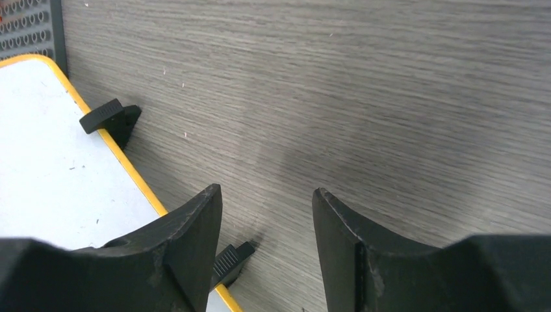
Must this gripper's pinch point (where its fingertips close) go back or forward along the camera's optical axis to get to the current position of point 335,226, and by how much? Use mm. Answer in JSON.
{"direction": "back", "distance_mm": 56}

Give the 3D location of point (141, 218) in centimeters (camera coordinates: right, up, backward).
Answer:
(-8.9, -4.1, -19.2)

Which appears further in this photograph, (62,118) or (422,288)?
(62,118)

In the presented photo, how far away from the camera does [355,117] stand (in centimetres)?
14.7

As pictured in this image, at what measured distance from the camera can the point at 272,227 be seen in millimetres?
178

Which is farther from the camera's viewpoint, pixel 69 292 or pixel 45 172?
pixel 45 172

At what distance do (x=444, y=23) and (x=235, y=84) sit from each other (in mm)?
115

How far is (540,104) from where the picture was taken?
112mm

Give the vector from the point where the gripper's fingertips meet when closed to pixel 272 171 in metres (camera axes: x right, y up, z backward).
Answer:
(0.003, 0.010, -0.024)

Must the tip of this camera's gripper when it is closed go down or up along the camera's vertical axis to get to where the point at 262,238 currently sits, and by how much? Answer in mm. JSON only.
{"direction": "down", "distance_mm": 33}

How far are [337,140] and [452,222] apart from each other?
0.221 ft

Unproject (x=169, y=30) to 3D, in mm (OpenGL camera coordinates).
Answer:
(-73, 92, -199)

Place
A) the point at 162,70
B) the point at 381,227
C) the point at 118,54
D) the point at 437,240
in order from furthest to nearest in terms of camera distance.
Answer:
1. the point at 118,54
2. the point at 162,70
3. the point at 437,240
4. the point at 381,227

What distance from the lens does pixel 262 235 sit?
0.183m

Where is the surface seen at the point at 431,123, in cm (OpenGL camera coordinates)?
(7.5, 1.7, -13.1)

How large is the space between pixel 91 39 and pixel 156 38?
0.081 meters

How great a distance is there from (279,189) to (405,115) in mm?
81

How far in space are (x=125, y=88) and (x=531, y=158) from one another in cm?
26.1

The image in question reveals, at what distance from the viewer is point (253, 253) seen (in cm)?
18.7

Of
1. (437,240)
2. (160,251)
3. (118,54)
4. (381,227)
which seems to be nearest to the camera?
(160,251)

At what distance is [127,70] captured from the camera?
0.224 meters

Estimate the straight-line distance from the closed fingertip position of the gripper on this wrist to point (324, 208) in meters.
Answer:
0.045

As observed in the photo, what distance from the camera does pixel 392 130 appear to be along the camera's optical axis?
139 mm

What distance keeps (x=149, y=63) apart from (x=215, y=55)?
0.063 metres

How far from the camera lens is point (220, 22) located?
17.8 centimetres

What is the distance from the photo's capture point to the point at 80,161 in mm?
199
